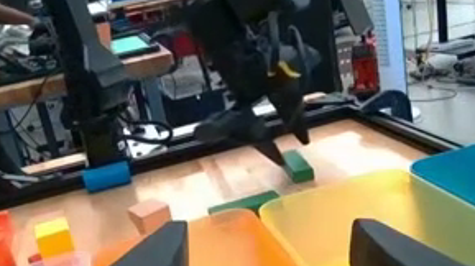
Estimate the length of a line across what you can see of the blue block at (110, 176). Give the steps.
Real span ≈ 6.5 cm
Endpoints: (84, 182), (128, 172)
Span in the image = √((128 - 84)² + (182 - 172)²) = 45 px
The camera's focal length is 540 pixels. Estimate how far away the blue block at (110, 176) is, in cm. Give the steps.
Depth = focal length · real span / span in the image = 540 · 6.5 / 45 = 78.0 cm
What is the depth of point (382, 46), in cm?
285.7
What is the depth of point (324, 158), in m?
0.711
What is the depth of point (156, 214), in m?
0.487
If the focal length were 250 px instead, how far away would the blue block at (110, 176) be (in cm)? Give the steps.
Depth = focal length · real span / span in the image = 250 · 6.5 / 45 = 36.1 cm
